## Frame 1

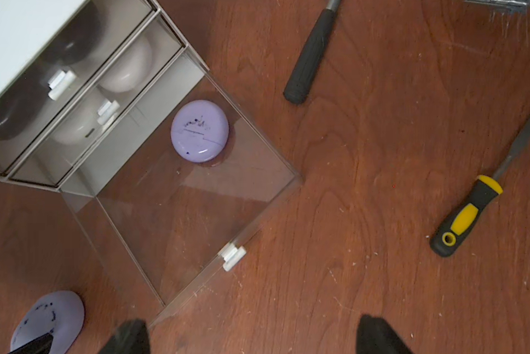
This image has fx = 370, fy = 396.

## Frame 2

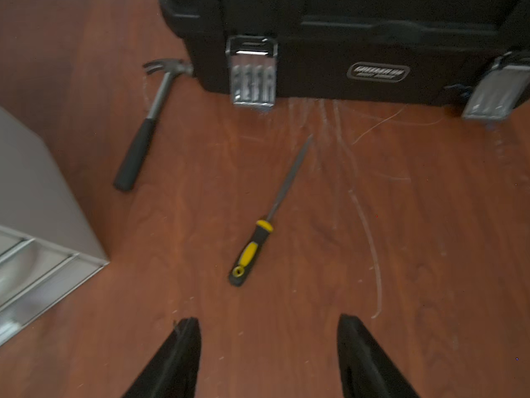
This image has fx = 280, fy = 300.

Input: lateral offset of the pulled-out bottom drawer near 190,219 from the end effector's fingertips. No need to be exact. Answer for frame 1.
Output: left: 57 millimeters
